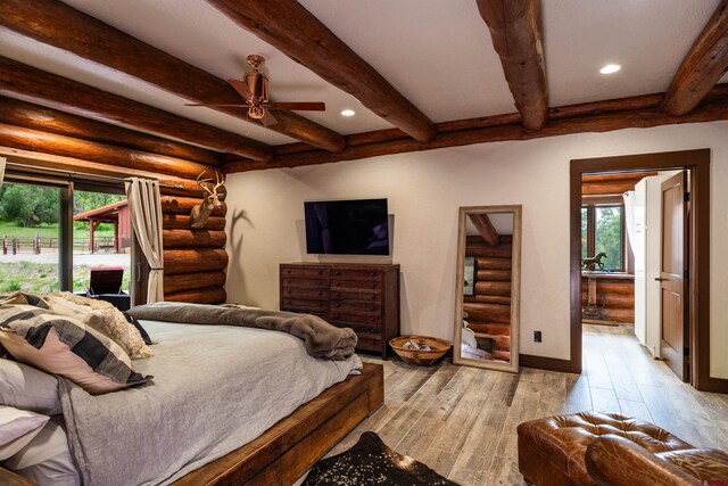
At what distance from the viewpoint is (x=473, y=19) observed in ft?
7.83

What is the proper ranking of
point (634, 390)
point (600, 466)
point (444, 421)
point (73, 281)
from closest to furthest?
point (600, 466)
point (444, 421)
point (634, 390)
point (73, 281)

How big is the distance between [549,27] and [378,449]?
111 inches

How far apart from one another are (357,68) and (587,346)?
4.40 metres

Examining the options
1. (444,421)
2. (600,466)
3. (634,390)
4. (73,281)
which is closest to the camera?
(600,466)

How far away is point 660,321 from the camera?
437 cm

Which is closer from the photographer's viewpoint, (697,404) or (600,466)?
(600,466)

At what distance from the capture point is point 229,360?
2057 millimetres

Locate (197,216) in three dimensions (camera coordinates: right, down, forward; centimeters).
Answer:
(-224, -35, 535)

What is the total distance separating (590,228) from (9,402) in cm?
805

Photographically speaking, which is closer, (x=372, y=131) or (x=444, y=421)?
(x=444, y=421)

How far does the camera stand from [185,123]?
4371 mm

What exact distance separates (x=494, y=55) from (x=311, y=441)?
281 cm

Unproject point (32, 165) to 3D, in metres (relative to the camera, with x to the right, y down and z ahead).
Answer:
(-3.08, -0.72, 3.71)

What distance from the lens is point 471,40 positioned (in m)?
2.64

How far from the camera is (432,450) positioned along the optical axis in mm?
2490

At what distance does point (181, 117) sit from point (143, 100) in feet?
1.63

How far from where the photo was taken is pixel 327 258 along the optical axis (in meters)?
5.31

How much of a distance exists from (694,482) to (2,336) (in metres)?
2.26

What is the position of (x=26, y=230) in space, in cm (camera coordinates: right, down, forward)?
(-332, -12, 393)

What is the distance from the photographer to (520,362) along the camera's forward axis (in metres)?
4.16

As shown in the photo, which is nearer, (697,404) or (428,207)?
(697,404)

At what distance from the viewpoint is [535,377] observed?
3828 millimetres
